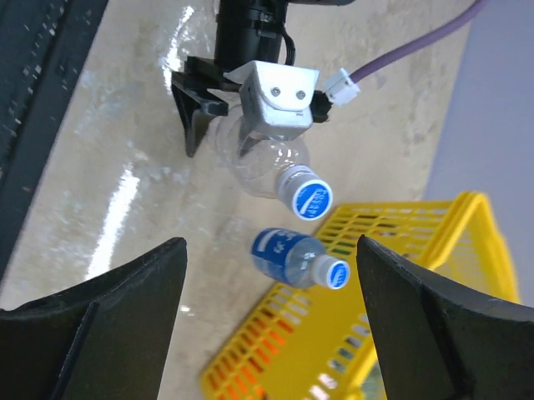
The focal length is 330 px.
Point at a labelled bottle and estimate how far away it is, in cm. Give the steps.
Position in the image: (292, 257)
Opposite edges: (291, 285), (310, 236)
Size in pixels = sqrt((310 - 291)**2 + (285 - 236)**2) = 53 px
Physical size ~ 5.7 cm
Depth = focal length * physical size / size in pixels = 330 * 5.7 / 53 = 35.5 cm
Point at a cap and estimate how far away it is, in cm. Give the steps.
Position in the image: (301, 189)
Opposite edges: (283, 172), (326, 212)
Size in pixels = sqrt((326 - 283)**2 + (212 - 172)**2) = 59 px
Physical size ~ 4.1 cm
Depth = focal length * physical size / size in pixels = 330 * 4.1 / 59 = 22.9 cm
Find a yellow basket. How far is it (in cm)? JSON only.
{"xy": [303, 346], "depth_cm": 40.0}
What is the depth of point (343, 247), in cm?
49.5
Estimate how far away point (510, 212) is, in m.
0.628
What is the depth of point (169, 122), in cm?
41.9
